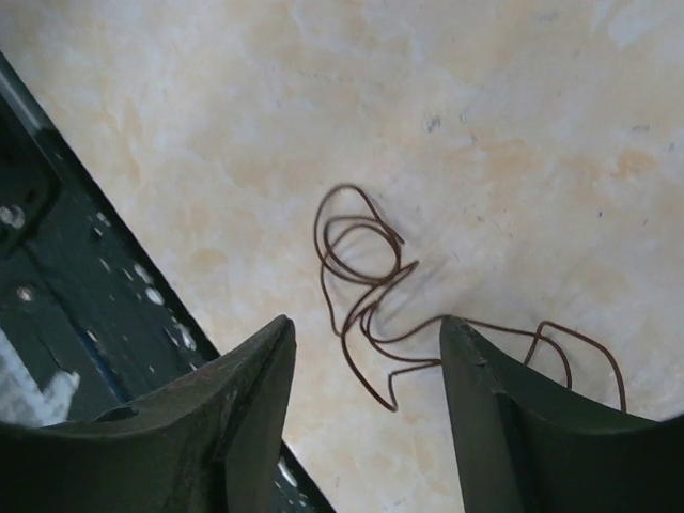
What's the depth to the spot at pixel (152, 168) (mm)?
281 mm

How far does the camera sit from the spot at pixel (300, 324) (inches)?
9.4 in

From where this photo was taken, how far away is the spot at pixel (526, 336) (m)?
0.192 m

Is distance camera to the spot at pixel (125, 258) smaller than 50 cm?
yes

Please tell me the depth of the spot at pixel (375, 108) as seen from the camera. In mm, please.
221 mm

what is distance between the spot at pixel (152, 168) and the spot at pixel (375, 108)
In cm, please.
14.2 cm

